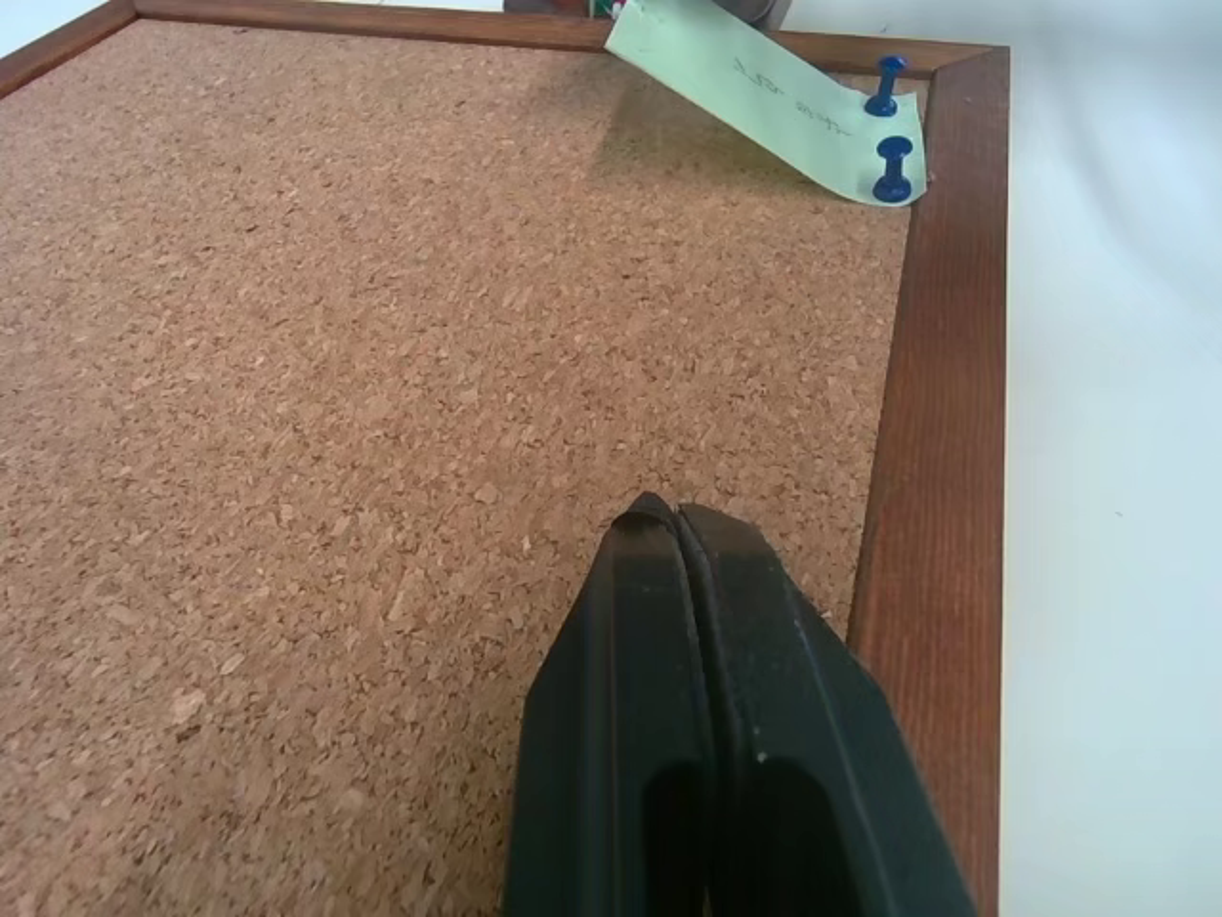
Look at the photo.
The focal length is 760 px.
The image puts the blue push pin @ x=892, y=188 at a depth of 15.7 centimeters.
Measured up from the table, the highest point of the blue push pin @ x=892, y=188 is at 1.9 centimeters.
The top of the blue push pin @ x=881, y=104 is 1.8 centimeters above the table.
